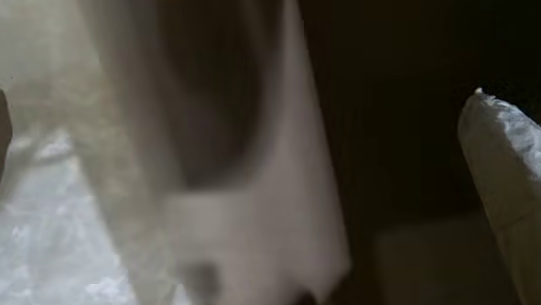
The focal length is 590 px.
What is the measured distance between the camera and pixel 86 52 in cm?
49.3

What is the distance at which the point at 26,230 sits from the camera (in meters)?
0.529

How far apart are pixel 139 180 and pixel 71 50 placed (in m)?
0.138

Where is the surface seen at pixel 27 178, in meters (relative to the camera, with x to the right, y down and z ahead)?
(-0.222, 0.024, 0.512)

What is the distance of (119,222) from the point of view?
56.0 cm

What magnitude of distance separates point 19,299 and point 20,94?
208mm

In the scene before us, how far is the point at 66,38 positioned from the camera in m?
0.483

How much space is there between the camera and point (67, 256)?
55.3 centimetres

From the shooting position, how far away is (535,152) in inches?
3.90

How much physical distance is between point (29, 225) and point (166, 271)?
0.146 metres

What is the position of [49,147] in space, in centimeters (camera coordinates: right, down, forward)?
(-19.9, -0.4, 51.0)

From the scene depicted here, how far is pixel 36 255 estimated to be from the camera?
1.775ft

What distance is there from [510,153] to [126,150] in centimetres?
46.9

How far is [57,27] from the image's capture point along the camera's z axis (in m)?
0.477

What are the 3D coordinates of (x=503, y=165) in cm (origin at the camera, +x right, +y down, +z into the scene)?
(3.8, 0.2, 10.3)

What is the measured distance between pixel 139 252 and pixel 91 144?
0.125 meters

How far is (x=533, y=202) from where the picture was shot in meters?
0.095
